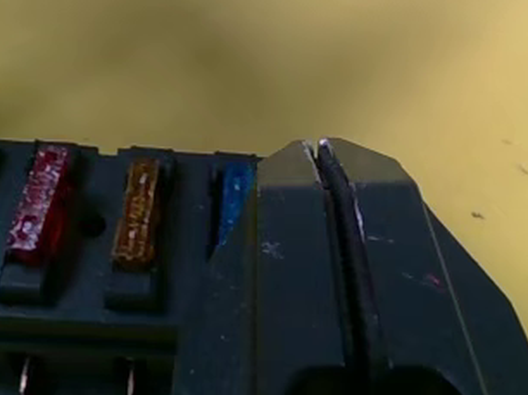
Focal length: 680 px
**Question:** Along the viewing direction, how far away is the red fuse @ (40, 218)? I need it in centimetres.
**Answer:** 11.3 centimetres.

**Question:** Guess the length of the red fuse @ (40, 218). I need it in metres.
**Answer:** 0.022 metres.

